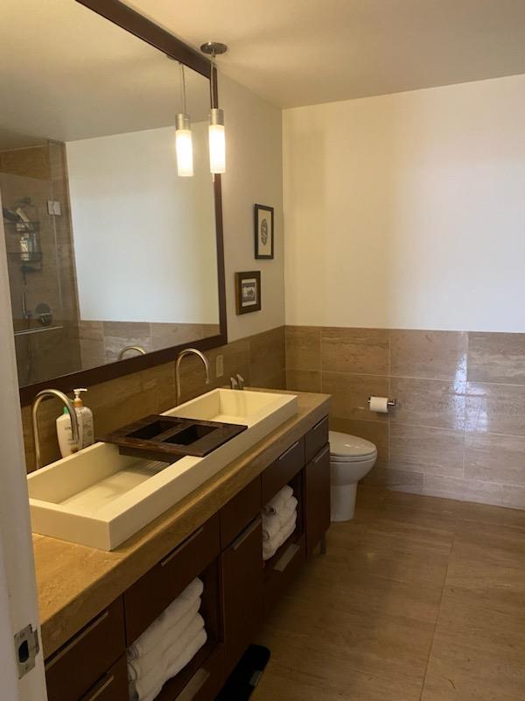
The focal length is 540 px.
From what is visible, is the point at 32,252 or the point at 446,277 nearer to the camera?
the point at 32,252

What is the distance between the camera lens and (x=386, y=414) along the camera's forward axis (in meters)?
3.41

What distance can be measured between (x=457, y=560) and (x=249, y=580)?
1.32 metres

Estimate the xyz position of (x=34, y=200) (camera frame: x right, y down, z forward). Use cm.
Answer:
(-74, -48, 175)

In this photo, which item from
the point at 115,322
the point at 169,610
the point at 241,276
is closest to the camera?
the point at 169,610

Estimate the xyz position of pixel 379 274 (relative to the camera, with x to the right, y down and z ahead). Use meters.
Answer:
(0.72, -0.46, 3.31)

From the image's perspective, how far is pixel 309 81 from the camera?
2.86 m

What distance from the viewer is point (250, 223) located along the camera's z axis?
9.98 feet

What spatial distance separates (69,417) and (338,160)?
7.77 feet

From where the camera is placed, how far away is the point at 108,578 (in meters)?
1.23

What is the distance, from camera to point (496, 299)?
3.06 meters

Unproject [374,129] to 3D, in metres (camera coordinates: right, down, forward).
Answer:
(0.67, -1.31, 3.20)

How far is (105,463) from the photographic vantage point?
1872mm

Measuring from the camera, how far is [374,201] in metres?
3.26

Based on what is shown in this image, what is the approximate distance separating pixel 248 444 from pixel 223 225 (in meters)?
1.27

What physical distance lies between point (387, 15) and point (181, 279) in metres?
1.38

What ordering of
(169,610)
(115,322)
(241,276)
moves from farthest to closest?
1. (241,276)
2. (115,322)
3. (169,610)

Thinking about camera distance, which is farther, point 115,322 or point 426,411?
point 426,411

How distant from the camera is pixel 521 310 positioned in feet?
9.90

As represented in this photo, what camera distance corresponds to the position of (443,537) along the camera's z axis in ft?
9.66

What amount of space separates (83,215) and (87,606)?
1.37m

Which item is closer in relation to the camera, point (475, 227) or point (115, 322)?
point (115, 322)

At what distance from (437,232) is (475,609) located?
1980 mm
